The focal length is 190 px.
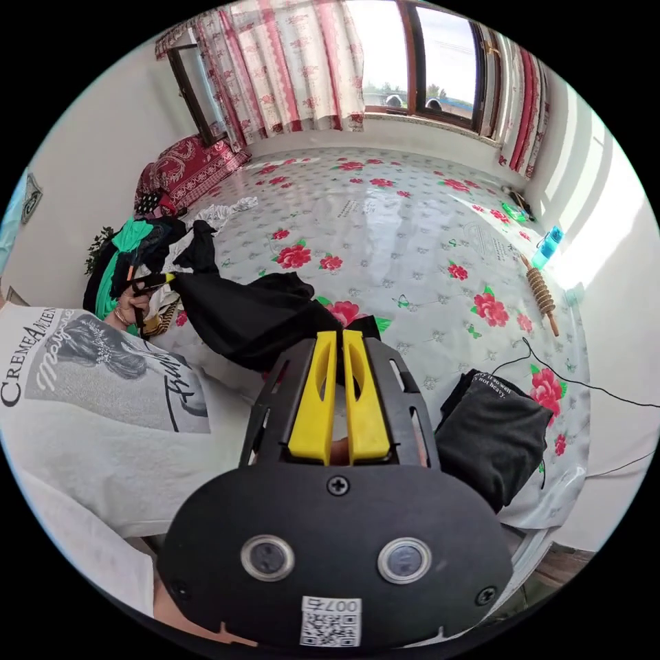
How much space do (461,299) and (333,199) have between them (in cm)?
82.6

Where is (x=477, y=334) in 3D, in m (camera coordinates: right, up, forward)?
(0.481, 0.006, 0.515)

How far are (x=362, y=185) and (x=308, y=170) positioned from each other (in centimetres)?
54.4

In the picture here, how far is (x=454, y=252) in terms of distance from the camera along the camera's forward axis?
0.661 meters

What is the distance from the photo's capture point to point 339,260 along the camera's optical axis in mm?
699

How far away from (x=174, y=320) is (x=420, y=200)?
1.373 meters

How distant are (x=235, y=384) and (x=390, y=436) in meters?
0.580

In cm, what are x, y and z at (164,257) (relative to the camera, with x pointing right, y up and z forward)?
(-90.5, 43.5, 78.2)

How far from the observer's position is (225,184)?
1320mm

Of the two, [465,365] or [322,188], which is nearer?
[465,365]

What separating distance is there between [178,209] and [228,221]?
35.54 inches

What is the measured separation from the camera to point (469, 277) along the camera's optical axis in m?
0.606

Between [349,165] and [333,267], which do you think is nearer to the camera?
[333,267]

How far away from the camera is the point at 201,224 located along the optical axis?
898 millimetres

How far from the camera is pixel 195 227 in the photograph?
0.886m

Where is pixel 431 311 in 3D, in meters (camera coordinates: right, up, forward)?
(0.331, 0.081, 0.567)

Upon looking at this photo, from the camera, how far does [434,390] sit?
47.1cm

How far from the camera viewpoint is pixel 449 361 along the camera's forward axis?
0.495m

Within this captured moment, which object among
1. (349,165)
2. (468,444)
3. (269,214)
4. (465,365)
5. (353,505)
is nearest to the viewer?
(353,505)

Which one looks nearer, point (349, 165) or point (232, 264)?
point (232, 264)

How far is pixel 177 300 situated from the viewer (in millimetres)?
727

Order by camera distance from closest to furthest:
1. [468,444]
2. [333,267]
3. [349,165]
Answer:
[468,444] → [333,267] → [349,165]

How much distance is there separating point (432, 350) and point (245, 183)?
1788 millimetres
